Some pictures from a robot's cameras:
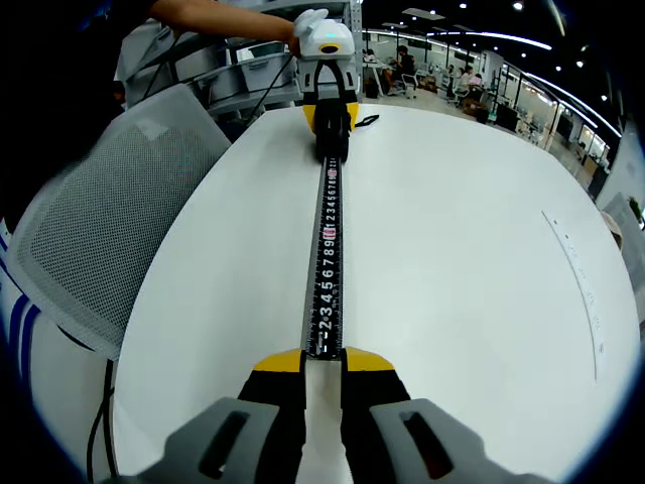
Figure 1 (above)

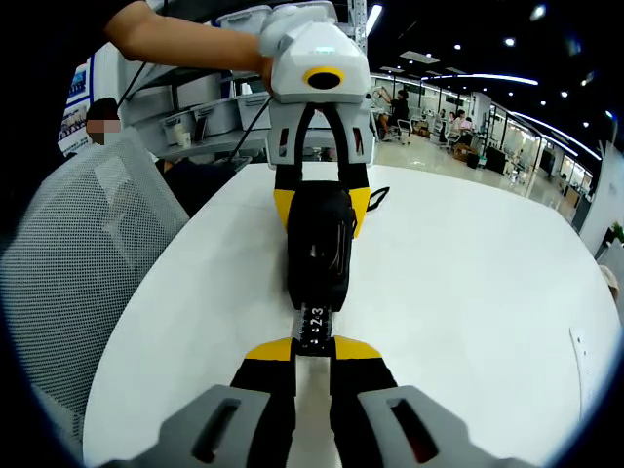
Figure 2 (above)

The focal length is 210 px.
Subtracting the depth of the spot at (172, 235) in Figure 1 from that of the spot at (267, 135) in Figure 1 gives 6 inches.
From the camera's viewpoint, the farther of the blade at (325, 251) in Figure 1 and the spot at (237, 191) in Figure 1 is the spot at (237, 191) in Figure 1.
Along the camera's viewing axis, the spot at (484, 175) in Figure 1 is 11 inches out.
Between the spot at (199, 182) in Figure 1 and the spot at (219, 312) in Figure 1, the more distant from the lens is the spot at (199, 182) in Figure 1.
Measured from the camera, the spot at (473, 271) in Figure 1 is 7 inches away.
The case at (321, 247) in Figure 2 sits 5 inches from the camera.
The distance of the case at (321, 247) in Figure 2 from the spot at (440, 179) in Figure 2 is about 17 inches.
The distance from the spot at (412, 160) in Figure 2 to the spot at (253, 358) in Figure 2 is 143 inches.
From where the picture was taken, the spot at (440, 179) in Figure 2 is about 16 inches away.
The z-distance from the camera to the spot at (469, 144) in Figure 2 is 130 inches.
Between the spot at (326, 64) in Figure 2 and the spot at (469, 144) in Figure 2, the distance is 202 inches.
